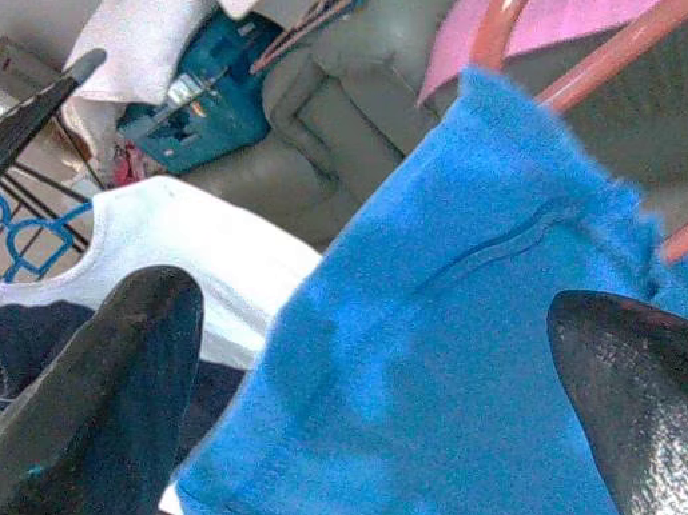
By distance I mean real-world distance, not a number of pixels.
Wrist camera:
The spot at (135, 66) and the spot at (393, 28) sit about 0.553 m from each other.
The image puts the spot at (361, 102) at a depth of 1.038 m.
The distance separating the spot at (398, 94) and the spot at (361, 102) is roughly 0.094 m.
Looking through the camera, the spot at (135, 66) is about 1.118 m away.
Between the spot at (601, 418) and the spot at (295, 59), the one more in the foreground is the spot at (601, 418).
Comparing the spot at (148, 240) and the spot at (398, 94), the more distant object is the spot at (398, 94).
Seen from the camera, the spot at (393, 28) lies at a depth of 0.918 m.
